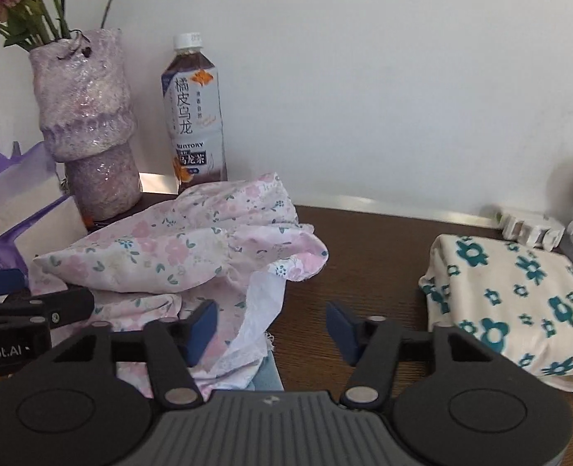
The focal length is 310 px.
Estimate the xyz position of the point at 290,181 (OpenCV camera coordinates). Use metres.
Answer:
(0.005, -0.065, 0.384)

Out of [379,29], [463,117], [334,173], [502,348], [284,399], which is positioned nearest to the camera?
[284,399]

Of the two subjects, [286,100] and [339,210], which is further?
[339,210]

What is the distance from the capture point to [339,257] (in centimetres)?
29.9

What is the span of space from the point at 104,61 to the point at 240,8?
0.537 feet

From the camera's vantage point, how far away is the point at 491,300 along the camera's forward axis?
0.567ft

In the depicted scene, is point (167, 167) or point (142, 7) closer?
point (142, 7)

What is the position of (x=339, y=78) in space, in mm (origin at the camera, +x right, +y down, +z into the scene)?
(58, -166, 300)

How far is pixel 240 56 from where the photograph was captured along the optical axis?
0.30 m

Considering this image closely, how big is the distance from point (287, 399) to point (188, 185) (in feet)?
1.04

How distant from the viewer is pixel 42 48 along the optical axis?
0.21m

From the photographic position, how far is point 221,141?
0.33 metres

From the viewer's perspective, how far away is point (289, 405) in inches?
2.08

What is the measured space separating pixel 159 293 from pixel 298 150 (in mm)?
242

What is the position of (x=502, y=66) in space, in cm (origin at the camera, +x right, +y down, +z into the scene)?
(24.0, -18.1, 24.0)

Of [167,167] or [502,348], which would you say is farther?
[167,167]

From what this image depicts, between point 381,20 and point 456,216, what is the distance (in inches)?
9.79

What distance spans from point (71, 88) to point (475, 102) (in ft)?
1.46

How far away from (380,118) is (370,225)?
12.1 cm

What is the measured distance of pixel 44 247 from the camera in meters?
0.25

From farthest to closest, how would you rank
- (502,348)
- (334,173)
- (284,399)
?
(334,173)
(502,348)
(284,399)

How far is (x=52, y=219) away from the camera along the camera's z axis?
253 mm

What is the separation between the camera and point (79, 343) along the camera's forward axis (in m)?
0.07
